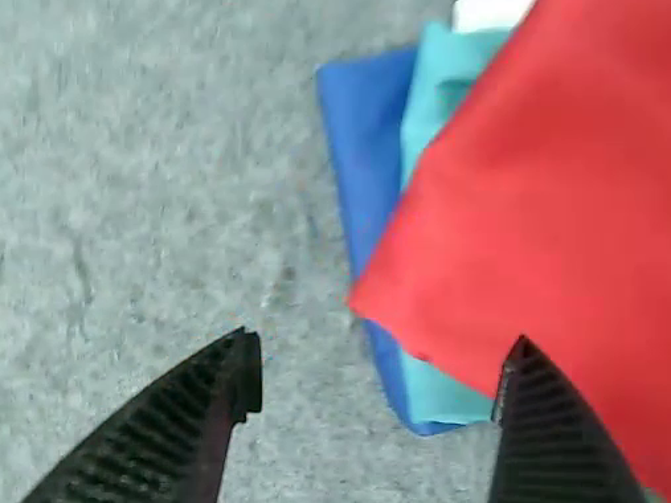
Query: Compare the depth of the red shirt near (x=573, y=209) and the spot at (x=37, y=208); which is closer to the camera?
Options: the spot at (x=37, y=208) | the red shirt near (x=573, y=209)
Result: the red shirt near (x=573, y=209)
